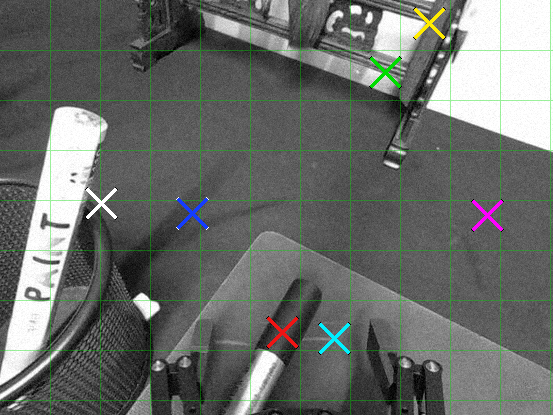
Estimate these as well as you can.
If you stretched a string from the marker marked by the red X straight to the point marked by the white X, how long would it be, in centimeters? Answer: 15.5 centimeters
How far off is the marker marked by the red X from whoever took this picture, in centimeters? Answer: 19.6 centimeters
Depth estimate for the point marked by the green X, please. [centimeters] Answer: 30.3 centimeters
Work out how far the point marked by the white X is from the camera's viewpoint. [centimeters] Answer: 26.1 centimeters
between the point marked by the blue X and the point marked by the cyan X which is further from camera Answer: the point marked by the blue X
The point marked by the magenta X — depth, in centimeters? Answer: 28.2 centimeters
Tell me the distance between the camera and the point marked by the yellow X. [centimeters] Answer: 26.6 centimeters
